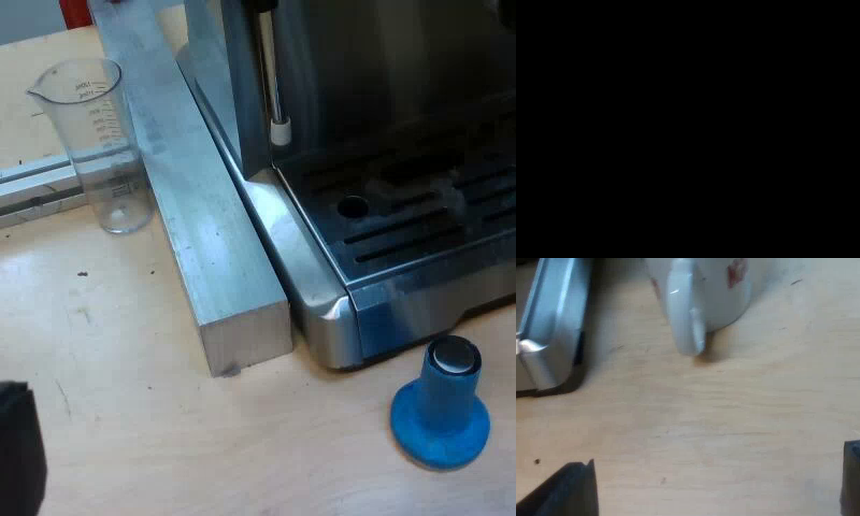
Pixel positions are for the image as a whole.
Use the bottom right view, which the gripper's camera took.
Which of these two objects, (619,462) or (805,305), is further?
(805,305)

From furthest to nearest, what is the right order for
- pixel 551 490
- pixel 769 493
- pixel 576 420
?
pixel 576 420
pixel 769 493
pixel 551 490

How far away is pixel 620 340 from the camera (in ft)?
1.224

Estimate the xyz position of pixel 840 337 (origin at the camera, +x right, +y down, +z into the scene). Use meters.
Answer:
(0.119, -0.039, 0.327)

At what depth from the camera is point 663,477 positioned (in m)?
0.297

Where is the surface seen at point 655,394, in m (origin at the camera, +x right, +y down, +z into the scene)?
(-0.026, 0.006, 0.335)

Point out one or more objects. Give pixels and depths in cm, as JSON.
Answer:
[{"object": "white mug", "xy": [695, 268], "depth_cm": 29.1}]

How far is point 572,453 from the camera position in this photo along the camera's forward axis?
323mm

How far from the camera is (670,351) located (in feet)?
1.166

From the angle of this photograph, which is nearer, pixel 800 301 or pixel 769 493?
pixel 769 493

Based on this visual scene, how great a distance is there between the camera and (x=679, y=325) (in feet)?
0.939

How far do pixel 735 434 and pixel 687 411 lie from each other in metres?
0.042

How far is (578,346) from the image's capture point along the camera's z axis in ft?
1.222

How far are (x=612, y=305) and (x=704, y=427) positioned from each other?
0.523ft

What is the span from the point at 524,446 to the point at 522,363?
0.214ft

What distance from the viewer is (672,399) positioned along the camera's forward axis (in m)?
0.330

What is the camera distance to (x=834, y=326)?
0.333m

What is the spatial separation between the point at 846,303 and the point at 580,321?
0.220 meters
